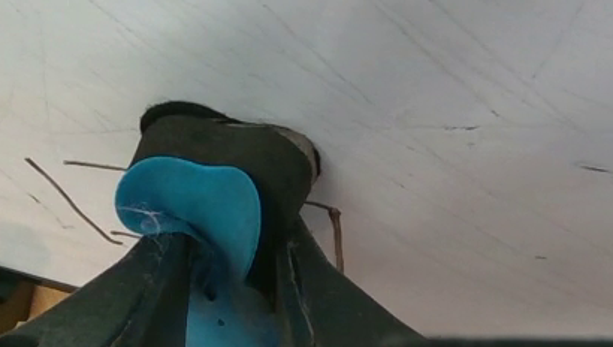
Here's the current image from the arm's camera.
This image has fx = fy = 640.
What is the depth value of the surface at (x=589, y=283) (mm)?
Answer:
144mm.
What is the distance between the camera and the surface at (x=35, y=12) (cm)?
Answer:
11.5cm.
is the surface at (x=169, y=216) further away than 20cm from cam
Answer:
No.
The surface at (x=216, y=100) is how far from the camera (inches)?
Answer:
4.9in.
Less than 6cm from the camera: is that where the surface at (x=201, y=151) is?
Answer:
No.
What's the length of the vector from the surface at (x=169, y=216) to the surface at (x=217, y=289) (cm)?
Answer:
2.5cm.
